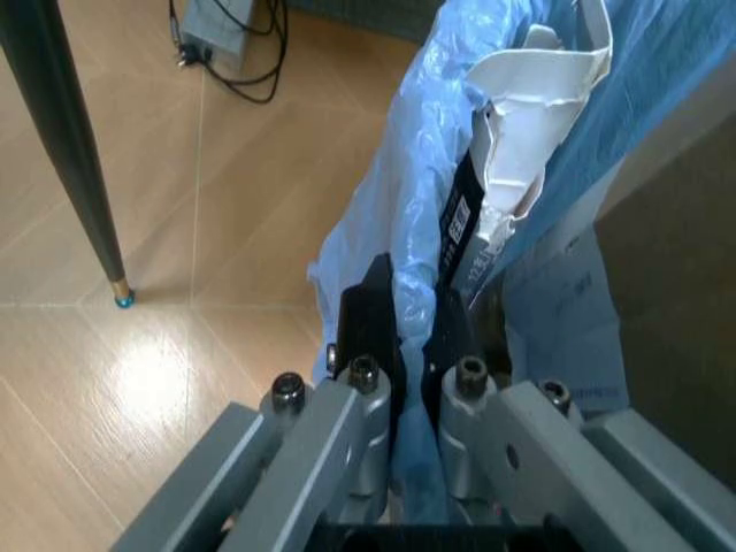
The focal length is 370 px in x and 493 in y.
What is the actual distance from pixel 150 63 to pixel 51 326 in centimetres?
46.9

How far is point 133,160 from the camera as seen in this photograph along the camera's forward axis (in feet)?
2.585

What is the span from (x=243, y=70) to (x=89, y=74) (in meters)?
0.321

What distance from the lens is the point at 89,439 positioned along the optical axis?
2.172 feet

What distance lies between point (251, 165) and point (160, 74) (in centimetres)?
25.4

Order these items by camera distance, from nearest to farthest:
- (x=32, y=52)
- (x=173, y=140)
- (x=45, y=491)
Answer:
(x=32, y=52) → (x=45, y=491) → (x=173, y=140)

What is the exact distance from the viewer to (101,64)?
80.9 cm

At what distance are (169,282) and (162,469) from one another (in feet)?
0.887

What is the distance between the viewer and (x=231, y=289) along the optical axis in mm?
791

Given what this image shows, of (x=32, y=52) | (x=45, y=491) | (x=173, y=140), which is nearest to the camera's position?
(x=32, y=52)

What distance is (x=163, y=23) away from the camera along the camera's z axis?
0.871 meters

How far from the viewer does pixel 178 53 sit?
0.866 m

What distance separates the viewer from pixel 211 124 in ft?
2.803

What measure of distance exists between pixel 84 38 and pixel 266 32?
0.395 m

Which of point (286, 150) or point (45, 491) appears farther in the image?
point (286, 150)

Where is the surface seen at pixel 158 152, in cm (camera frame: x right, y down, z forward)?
(-45.2, -20.6, 80.6)

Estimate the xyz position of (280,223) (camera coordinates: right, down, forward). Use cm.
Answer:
(-19.6, -9.5, 85.4)

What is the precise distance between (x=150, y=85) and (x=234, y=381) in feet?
1.750

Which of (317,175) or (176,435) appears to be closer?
(176,435)

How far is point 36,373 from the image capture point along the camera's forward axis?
66.2cm

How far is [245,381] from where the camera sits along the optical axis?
0.759 meters

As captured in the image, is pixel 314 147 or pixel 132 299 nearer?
pixel 132 299

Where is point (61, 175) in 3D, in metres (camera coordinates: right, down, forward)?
(-0.357, -0.091, 0.433)
